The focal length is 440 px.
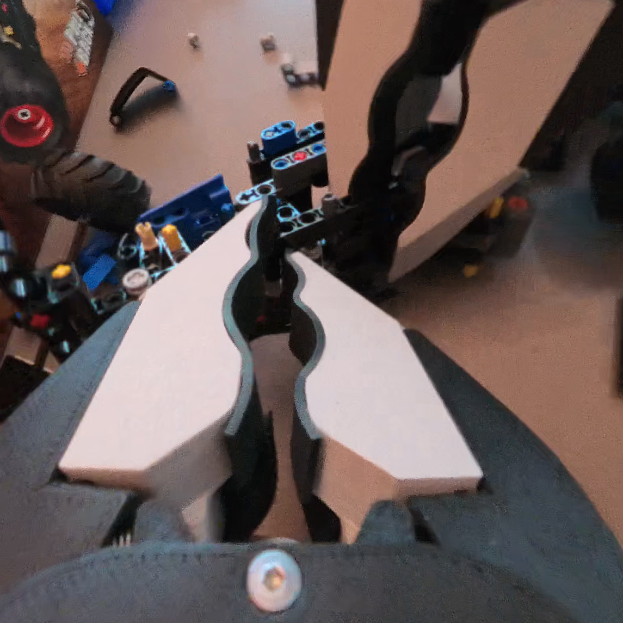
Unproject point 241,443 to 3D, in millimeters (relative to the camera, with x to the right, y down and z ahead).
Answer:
(-12, 21, 73)

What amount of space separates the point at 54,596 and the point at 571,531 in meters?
0.064

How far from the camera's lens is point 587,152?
0.200 metres

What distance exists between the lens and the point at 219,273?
0.344 ft

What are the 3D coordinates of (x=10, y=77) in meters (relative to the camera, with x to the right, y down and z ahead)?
(-0.161, -0.126, 0.211)

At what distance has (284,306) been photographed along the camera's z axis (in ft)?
0.477

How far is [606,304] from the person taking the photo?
18.2 centimetres

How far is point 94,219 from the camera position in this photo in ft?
0.667

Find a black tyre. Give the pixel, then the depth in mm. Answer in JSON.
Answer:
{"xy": [89, 183], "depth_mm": 187}

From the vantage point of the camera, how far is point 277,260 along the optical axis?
0.124 meters

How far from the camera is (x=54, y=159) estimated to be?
186 mm

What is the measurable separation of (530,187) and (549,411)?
0.096 m

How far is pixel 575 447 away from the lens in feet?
0.560
